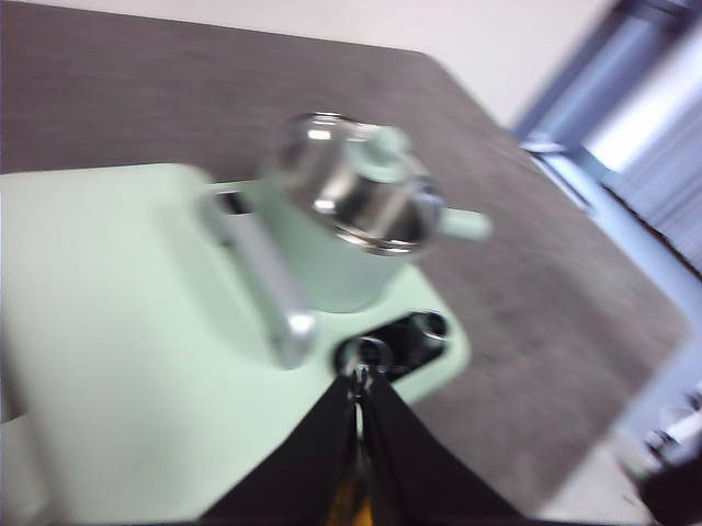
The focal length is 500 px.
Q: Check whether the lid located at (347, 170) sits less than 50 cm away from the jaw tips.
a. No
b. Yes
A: b.
